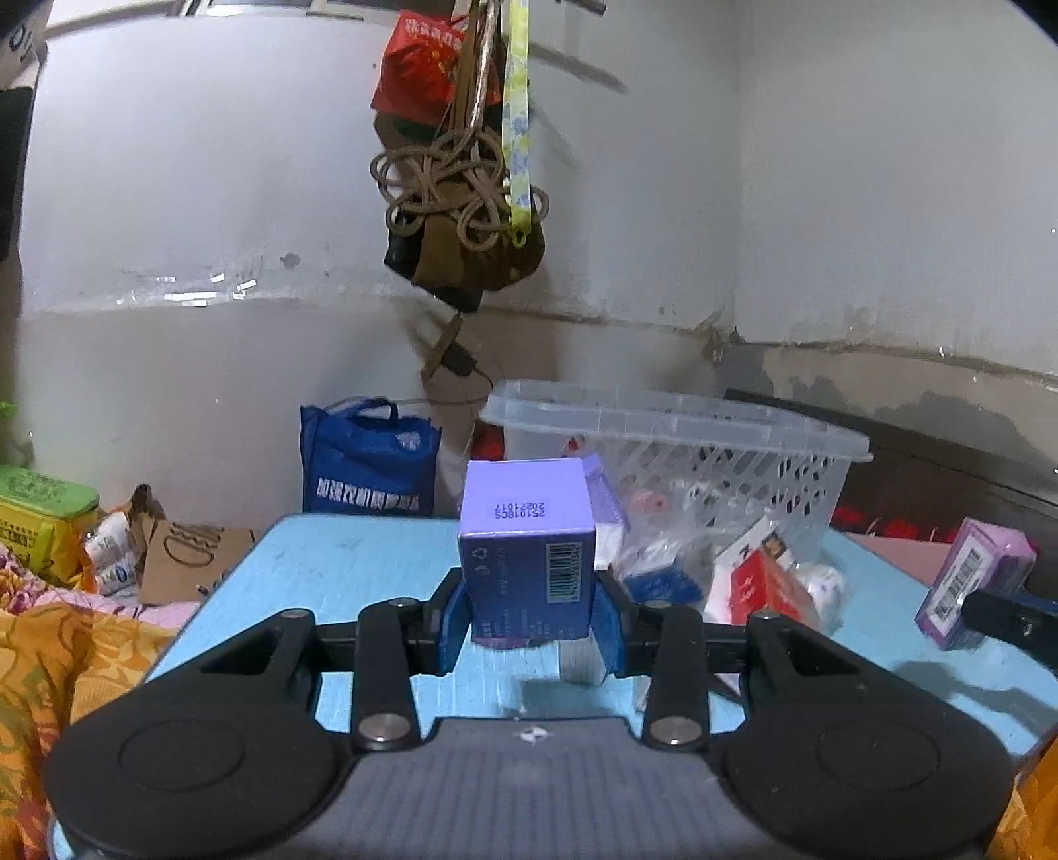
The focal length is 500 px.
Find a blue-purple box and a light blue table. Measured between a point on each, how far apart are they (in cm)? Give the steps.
Blue-purple box: pixel (525, 555), depth ≈ 12.5 cm
Light blue table: pixel (343, 562), depth ≈ 35.1 cm
Difference across the image ≈ 14.7 cm
Depth difference = 35.1 − 12.5 = 22.6 cm
Total distance = √(difference across the image² + depth difference²) = √(14.7² + 22.6²) = 27.0 cm
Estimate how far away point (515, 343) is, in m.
1.076
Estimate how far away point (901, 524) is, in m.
0.821
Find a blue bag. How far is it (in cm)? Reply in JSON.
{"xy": [367, 456], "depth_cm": 83.7}
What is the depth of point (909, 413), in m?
0.880
